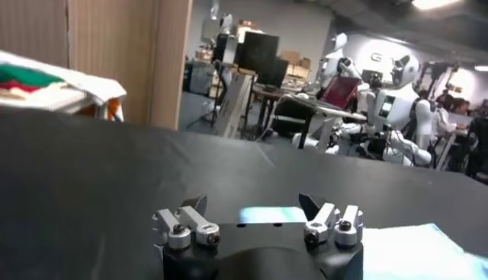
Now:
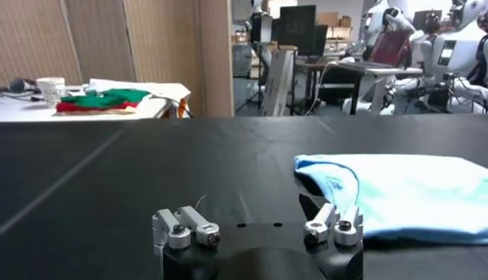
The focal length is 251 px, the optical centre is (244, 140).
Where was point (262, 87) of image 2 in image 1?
[217, 107]
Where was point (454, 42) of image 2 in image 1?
[393, 98]
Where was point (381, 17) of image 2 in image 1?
[336, 64]
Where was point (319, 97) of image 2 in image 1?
[271, 127]
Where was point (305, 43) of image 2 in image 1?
[264, 71]
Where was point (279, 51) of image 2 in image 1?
[239, 74]
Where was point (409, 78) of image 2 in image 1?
[354, 123]
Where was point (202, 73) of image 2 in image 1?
[151, 78]
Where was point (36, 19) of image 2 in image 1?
out of view
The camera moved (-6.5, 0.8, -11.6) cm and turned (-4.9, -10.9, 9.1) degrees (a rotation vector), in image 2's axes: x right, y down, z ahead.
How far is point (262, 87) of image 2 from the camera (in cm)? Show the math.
Same point in image 1: (217, 107)
Lens distortion: small
With the camera's turn undone = (217, 107) rotated by (4.9, 10.9, -9.1) degrees = (258, 86)
Parallax in x = 258 - 262 = -4 px, too small to triangulate
Estimated depth ≈ 395.0 cm
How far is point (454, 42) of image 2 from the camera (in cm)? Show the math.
Same point in image 1: (393, 98)
Lens distortion: small
With the camera's turn undone = (393, 98) rotated by (4.9, 10.9, -9.1) degrees = (459, 36)
Parallax in y = 36 - 42 = -6 px, too small to triangulate
Estimated depth ≈ 167.5 cm
